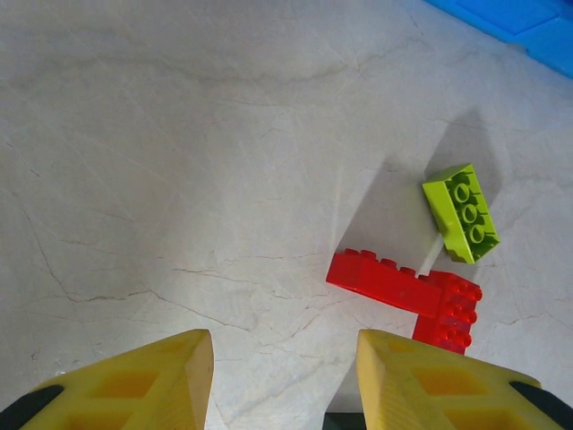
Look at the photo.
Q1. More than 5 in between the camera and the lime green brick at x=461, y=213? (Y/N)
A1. Y

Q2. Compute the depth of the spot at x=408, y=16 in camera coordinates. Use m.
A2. 0.256 m

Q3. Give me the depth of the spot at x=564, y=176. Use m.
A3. 0.329 m

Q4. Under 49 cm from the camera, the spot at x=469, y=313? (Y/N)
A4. Y

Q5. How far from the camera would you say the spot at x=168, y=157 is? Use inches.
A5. 7.2 in

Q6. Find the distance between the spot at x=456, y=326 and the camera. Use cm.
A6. 23.6 cm

